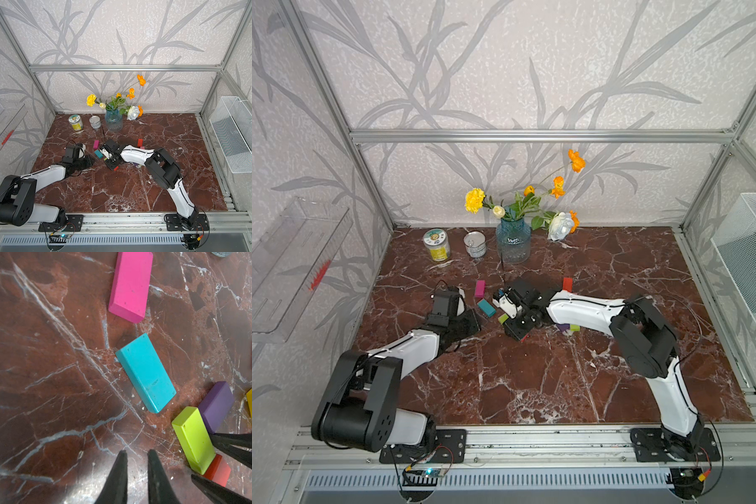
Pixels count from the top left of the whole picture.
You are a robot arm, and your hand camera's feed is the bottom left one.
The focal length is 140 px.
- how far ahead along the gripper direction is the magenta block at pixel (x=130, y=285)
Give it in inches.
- 2.9 in from the fingertips.
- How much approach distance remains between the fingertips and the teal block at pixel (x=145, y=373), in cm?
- Roughly 4.5 cm.
